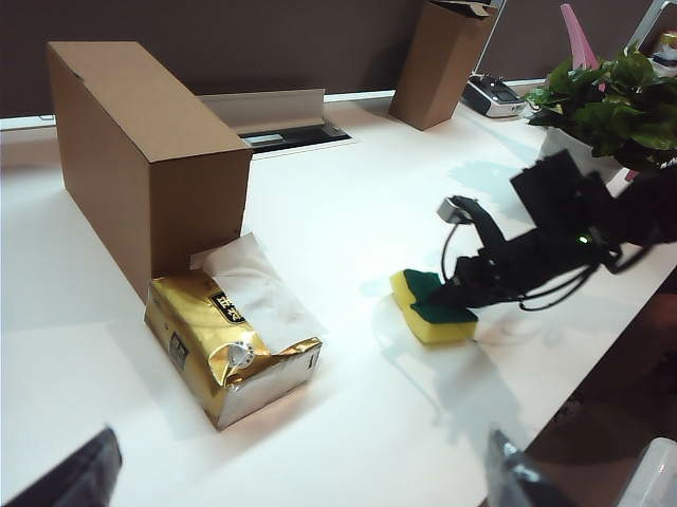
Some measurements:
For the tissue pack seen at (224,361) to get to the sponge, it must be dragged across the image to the right.
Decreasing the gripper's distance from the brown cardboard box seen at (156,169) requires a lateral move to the left.
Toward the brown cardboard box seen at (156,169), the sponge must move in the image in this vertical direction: up.
